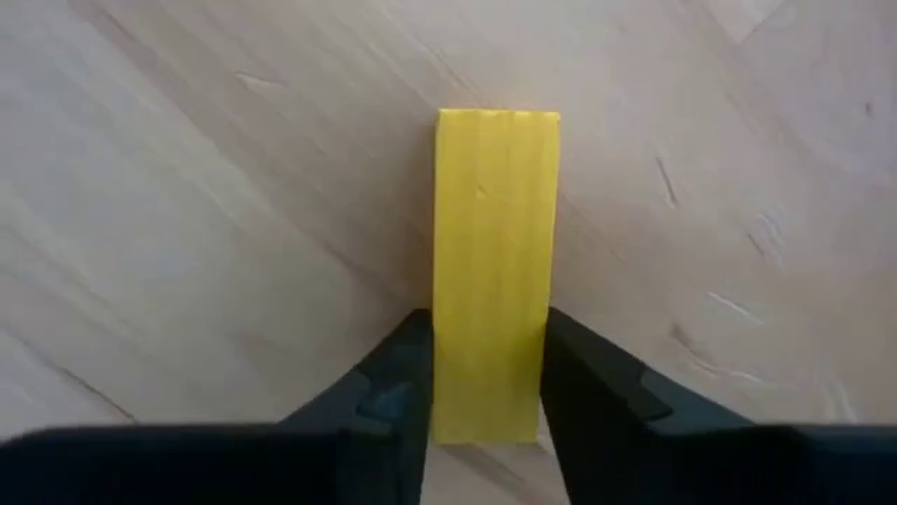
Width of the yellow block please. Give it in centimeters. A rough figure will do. 2 cm.
